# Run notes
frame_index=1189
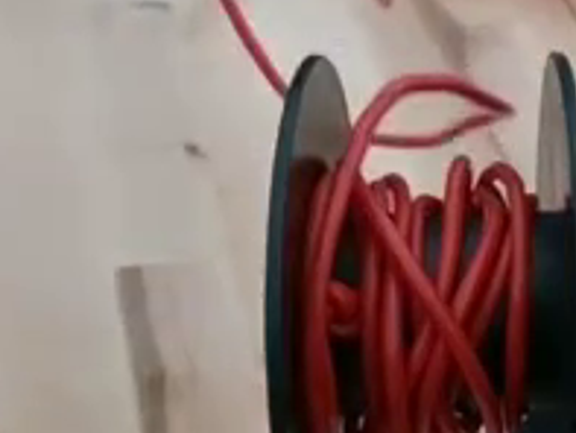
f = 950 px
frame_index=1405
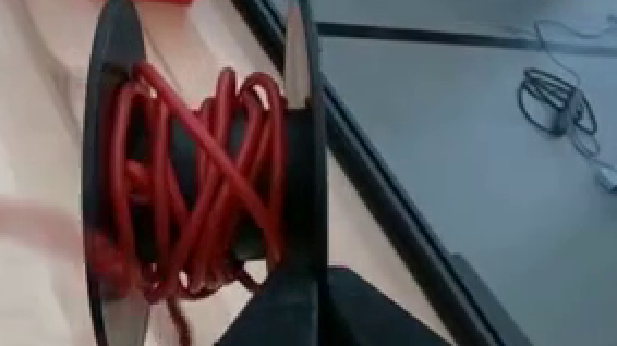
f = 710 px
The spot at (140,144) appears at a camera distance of 12.4 cm.
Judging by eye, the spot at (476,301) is 44.7 cm from the camera.
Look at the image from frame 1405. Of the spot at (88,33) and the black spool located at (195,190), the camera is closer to the black spool located at (195,190).
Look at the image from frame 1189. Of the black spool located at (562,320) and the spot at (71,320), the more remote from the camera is the spot at (71,320).
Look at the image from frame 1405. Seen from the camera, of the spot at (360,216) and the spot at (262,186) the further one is the spot at (360,216).
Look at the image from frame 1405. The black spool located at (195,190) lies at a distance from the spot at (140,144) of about 1.3 cm.
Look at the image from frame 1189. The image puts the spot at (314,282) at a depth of 11.8 cm.
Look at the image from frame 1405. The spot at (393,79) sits 225.3 cm from the camera.
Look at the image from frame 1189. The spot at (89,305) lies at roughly 36.4 cm from the camera.
